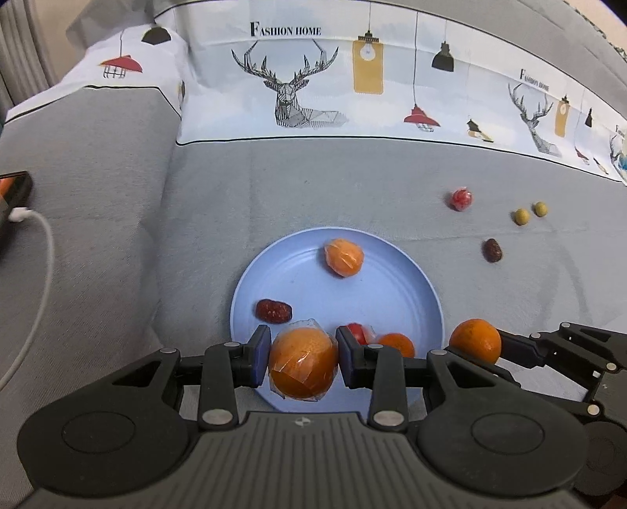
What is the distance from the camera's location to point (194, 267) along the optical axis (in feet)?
0.95

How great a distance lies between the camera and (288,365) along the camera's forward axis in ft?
0.38

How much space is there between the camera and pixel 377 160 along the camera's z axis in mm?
404

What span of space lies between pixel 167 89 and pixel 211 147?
0.377 ft

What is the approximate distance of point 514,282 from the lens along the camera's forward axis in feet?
1.00

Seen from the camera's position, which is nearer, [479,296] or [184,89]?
[479,296]

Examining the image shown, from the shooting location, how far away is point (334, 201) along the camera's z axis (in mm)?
353

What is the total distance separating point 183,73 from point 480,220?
0.52m

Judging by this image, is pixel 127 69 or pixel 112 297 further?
pixel 127 69

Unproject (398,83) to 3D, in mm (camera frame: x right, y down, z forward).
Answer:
(177, -342, 463)

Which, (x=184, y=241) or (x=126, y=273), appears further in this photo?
(x=184, y=241)

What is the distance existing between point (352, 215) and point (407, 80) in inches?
13.67

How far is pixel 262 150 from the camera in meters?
0.40

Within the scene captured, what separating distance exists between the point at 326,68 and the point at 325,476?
0.56 metres

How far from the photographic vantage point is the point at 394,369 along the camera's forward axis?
0.08 m

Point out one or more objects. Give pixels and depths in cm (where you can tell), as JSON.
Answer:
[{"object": "bed", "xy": [274, 188], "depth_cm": 35.7}, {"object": "blue plate", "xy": [392, 289], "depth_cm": 28.4}, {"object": "film-wrapped orange", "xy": [303, 362]}]

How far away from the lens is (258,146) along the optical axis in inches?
15.81

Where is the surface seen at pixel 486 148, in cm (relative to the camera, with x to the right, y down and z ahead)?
(35.1, -22.1, 45.8)
